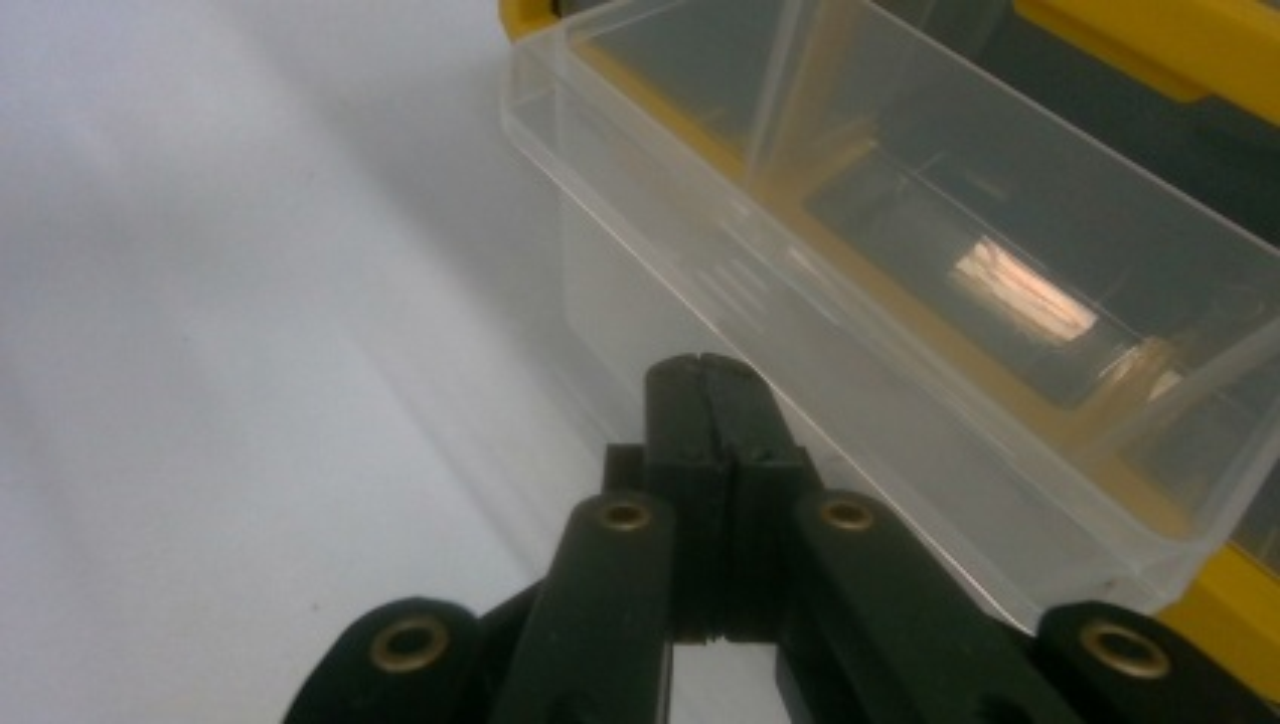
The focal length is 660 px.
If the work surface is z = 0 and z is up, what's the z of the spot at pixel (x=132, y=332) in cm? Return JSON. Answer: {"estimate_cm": 0}
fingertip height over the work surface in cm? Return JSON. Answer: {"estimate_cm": 7}
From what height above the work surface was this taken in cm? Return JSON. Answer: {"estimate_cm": 17}
